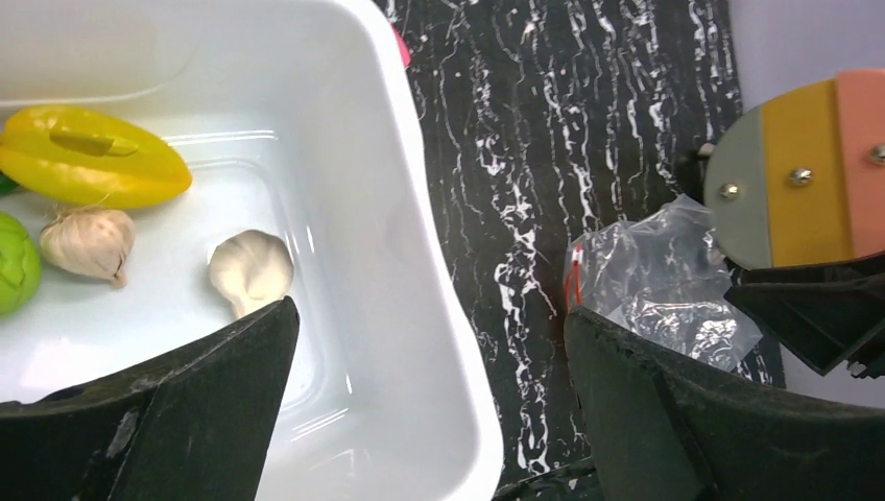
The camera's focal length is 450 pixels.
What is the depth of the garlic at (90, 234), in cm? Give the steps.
Real span ~ 4.0 cm
Opposite edges: (78, 273), (99, 208)
Span in pixels = sqrt((99 - 78)**2 + (273 - 208)**2) = 68 px
Depth = focal length * real span / span in pixels = 450 * 4.0 / 68 = 26.5 cm
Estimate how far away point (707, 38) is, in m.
0.71
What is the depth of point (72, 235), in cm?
25.5
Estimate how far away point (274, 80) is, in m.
0.31
